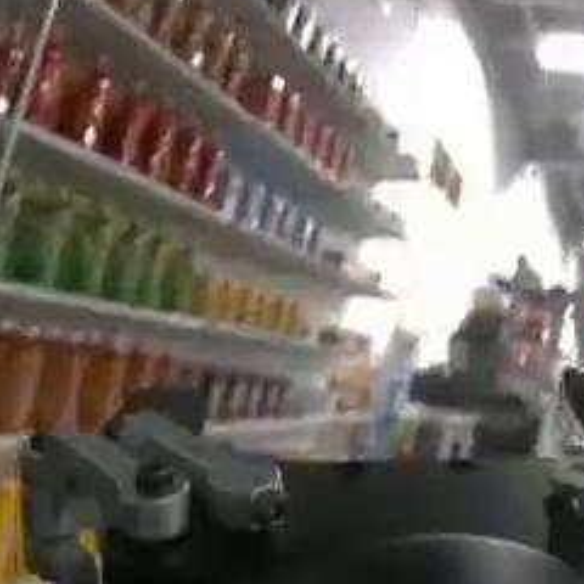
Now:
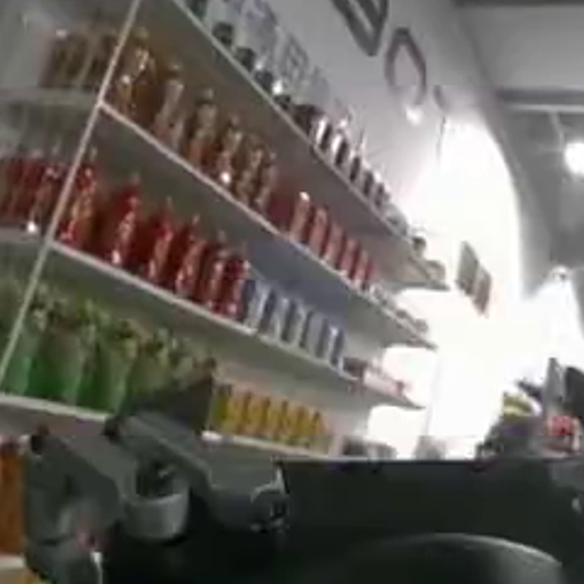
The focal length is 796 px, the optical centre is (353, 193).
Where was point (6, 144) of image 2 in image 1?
out of view
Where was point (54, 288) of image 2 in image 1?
[27, 172]
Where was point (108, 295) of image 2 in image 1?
[82, 180]
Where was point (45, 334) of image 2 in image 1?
[19, 219]
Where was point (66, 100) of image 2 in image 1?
out of view
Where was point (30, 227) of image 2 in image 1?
out of view
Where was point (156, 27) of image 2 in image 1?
out of view
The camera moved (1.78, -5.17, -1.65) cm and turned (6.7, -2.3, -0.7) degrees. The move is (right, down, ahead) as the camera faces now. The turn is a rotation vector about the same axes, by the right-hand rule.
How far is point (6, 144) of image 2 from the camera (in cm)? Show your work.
In image 1: out of view, so can't triangulate
Depth by eye ≈ 151.8 cm
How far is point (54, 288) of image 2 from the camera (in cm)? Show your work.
In image 1: (27, 172)
Lens distortion: small
Without the rotation = (27, 172) rotated by (-6.7, 2.3, 0.7) degrees = (62, 261)
Parallax in y = 261 - 288 = -27 px
Pixels from centre = 261 - 193 = 68 px
Depth = (focal length · move down - pixels from centre · move ahead) / parallax = (796 · (-5.17) - 68 · (-1.65)) / (-27) = (-4115.32 - (-112.2)) / (-27) = -4003.12 / (-27) = 148.3 cm
